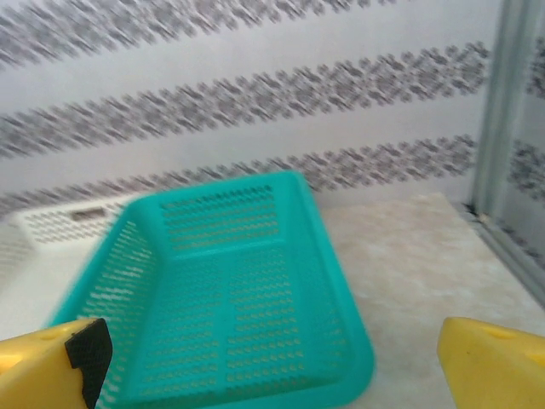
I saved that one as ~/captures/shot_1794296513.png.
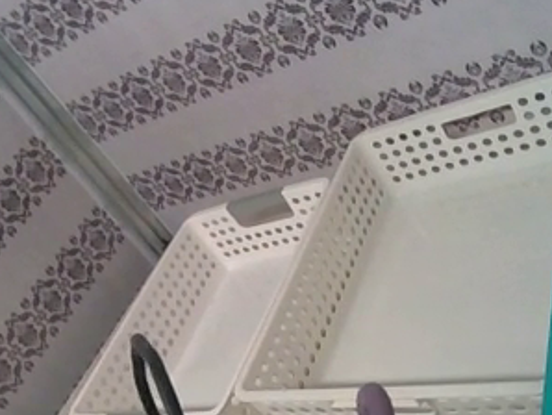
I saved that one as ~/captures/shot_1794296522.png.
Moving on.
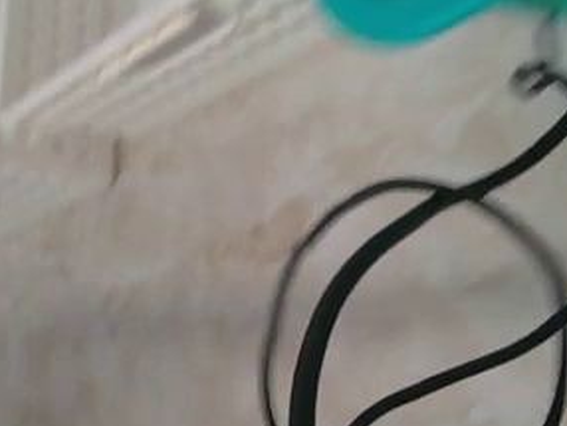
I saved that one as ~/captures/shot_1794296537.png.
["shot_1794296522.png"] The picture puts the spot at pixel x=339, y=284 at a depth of 0.700 meters.
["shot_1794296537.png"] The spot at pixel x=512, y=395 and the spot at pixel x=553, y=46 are 0.120 meters apart.
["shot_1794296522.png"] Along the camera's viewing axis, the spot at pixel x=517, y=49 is 0.685 meters out.
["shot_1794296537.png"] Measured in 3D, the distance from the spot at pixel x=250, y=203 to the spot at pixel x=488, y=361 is 0.150 meters.
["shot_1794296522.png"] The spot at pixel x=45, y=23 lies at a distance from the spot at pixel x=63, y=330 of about 0.398 meters.
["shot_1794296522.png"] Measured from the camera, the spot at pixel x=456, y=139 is 0.730 meters away.
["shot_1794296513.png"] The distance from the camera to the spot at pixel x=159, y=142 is 0.544 meters.
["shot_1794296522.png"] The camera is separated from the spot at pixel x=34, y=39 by 0.916 meters.
